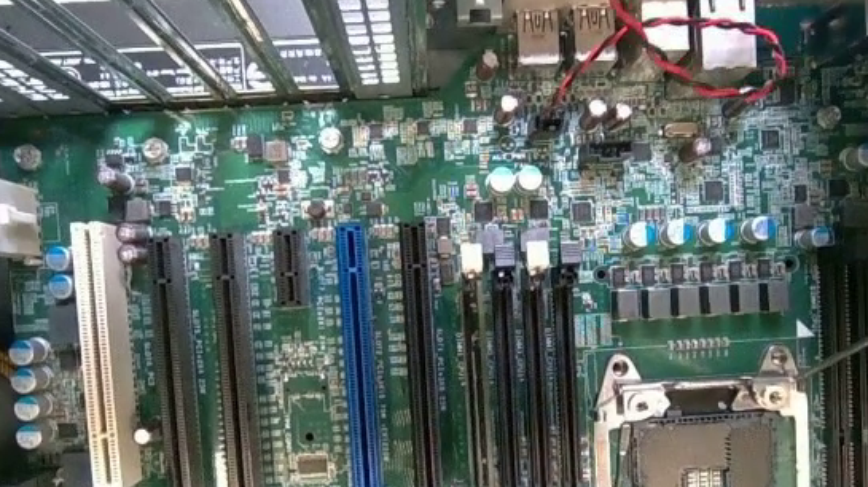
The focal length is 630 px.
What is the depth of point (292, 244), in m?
0.20
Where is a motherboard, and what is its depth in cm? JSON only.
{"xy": [311, 320], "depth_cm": 21.3}
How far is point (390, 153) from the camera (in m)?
0.21
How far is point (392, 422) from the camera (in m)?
0.21
